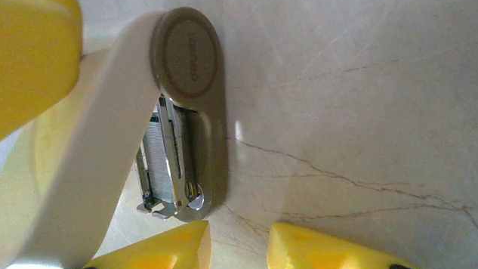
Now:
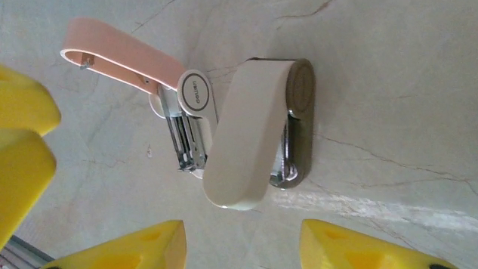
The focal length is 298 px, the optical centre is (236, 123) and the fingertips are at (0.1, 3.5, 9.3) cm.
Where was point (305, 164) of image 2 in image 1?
[216, 185]
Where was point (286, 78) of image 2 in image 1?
[150, 32]
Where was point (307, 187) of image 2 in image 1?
[226, 219]
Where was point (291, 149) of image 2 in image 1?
[192, 162]
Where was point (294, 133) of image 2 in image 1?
[193, 136]
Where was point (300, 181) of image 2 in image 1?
[212, 211]
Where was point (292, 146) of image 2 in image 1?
[192, 156]
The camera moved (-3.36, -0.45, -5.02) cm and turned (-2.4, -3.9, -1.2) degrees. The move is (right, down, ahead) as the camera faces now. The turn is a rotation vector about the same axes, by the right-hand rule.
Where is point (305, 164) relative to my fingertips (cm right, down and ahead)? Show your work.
Same point in image 1: (216, 185)
Lens distortion: small
Without the rotation = (216, 185) rotated by (2.4, 3.9, 1.2) degrees = (235, 172)
Parallax in x = 235 - 305 = -70 px
Pixels from centre = 235 - 236 = -1 px
Depth = (focal length × move right - pixels from centre × move ahead) / parallax = (298 × (-3.36) - (-1) × (-5.02)) / (-70) = (-1001.28 - 5.02) / (-70) = -1006.3 / (-70) = 14.4 cm
Right of the camera = (x - centre x) × depth / focal length = (305 - 236) × 14.4 / 298 = 3.3 cm
Down from the camera = (y - centre y) × depth / focal length = (164 - 123) × 14.4 / 298 = 2.0 cm
Offset = (right, down, depth) - fingertips = (3.3, 2.0, 14.4) - (0.1, 3.5, 9.3) = (3.2, -1.5, 5.1) cm
Would the fingertips close on that exact spot? no
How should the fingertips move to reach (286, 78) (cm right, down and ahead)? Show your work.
Same point in image 1: (150, 32)
Lens distortion: small
Without the rotation = (150, 32) rotated by (2.4, 3.9, 1.2) degrees = (173, 18)
Parallax in x = 173 - 286 = -113 px
Pixels from centre = 173 - 236 = -63 px
Depth = (focal length × move right - pixels from centre × move ahead) / parallax = (298 × (-3.36) - (-63) × (-5.02)) / (-113) = (-1001.28 - 316.26) / (-113) = -1317.54 / (-113) = 11.7 cm
Right of the camera = (x - centre x) × depth / focal length = (286 - 236) × 11.7 / 298 = 2.0 cm
Down from the camera = (y - centre y) × depth / focal length = (78 - 123) × 11.7 / 298 = -1.8 cm
Offset = (right, down, depth) - fingertips = (2.0, -1.8, 11.7) - (0.1, 3.5, 9.3) = (1.9, -5.3, 2.4) cm
Would the fingertips close on that exact spot? no
